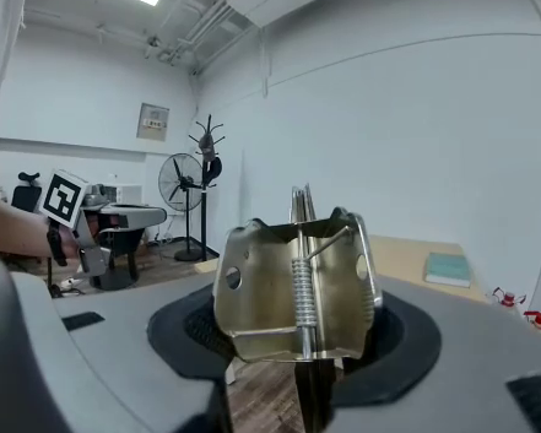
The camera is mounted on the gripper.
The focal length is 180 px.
Can you tell if the spot at (x=123, y=128) is closer to the camera than the spot at (x=342, y=19)?
no
whether the spot at (x=210, y=49) is farther from the viewer than the spot at (x=329, y=152)
yes
Find a metal spring clip. Give the pixel, then the depth in m.
(x=296, y=286), 0.11m
